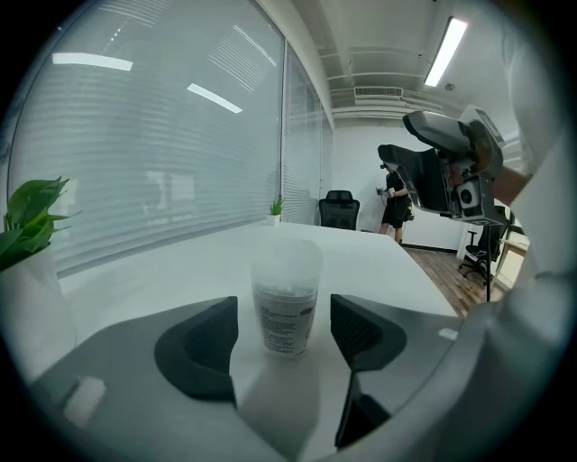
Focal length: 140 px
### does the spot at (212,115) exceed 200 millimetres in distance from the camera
yep

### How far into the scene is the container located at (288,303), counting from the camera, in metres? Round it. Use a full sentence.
The range from the camera to the container located at (288,303) is 0.07 metres.

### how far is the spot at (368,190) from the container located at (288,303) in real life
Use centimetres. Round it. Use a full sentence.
A straight line from the container located at (288,303) to the spot at (368,190) would be 298 centimetres long.

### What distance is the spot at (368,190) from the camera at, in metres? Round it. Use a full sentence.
From where the picture was taken, the spot at (368,190) is about 2.44 metres away.

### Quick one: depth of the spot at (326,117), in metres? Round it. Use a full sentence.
The spot at (326,117) has a depth from the camera of 1.79 metres.

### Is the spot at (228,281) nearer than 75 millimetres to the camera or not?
nope

